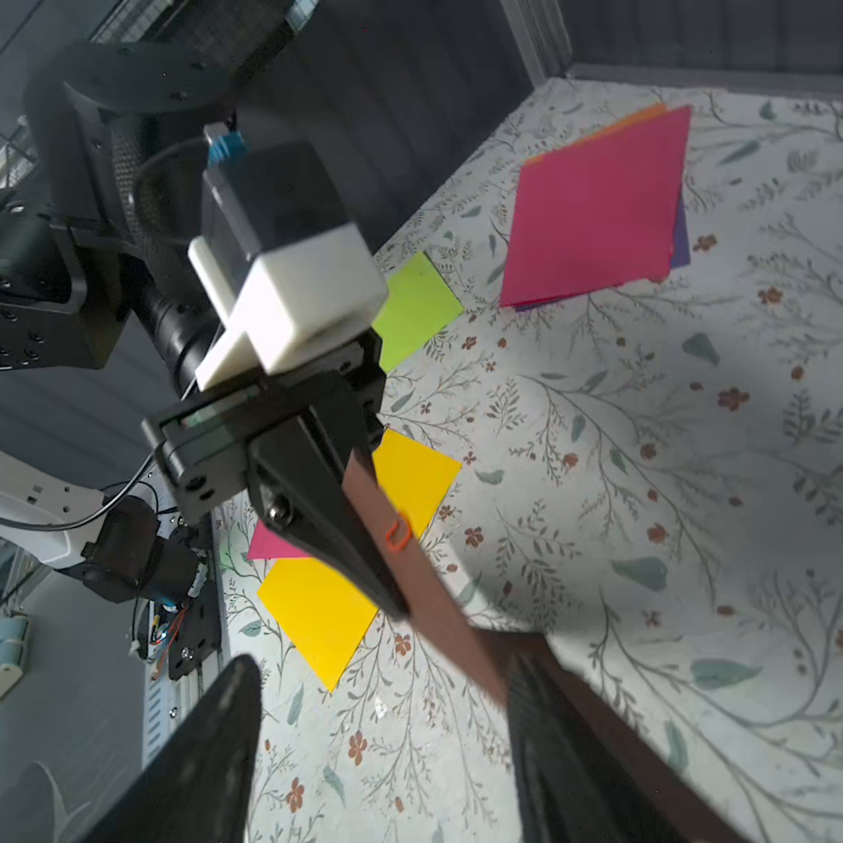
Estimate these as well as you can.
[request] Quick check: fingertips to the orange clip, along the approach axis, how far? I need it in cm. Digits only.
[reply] 6.2
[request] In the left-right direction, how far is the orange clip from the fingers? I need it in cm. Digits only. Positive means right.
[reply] 0.2
